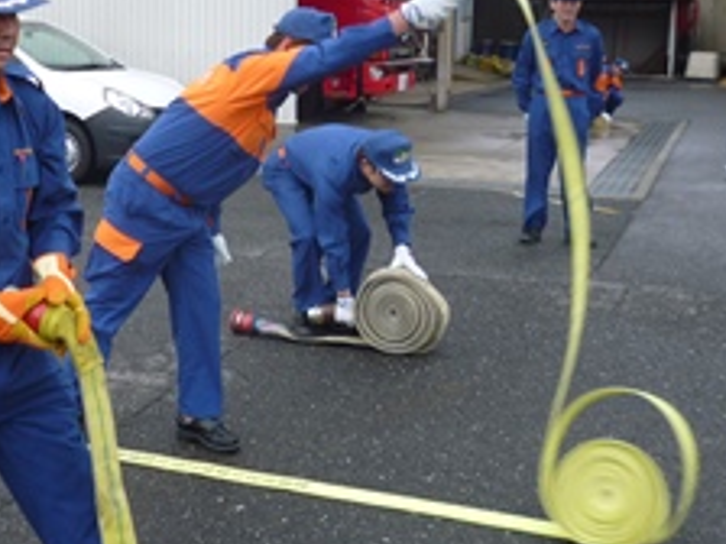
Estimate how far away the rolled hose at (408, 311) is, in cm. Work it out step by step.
Endpoints: (355, 311), (451, 311)
Real size: about 42.2 cm
Size in the image = 451 - 355 = 96 px
Focal length: about 1180 px
Distance from the camera = focal length * real size / size in the image = 1180 * 42.2 / 96 = 518.7 cm
